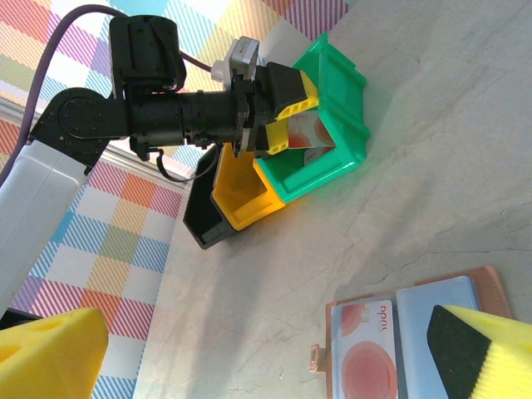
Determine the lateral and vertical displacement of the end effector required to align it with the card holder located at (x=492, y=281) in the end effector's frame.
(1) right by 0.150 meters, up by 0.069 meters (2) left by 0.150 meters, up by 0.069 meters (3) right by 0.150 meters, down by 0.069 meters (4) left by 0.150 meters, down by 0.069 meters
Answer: 3
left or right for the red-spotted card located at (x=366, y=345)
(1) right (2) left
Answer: 1
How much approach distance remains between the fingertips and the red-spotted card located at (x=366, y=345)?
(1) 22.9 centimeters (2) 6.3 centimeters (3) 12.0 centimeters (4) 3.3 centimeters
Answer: 3
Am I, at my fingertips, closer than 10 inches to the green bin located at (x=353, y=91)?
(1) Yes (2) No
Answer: 2
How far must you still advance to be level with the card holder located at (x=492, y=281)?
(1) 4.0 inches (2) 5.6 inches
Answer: 1
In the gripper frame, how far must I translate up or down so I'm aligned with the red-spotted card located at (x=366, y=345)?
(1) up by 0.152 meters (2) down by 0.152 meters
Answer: 2
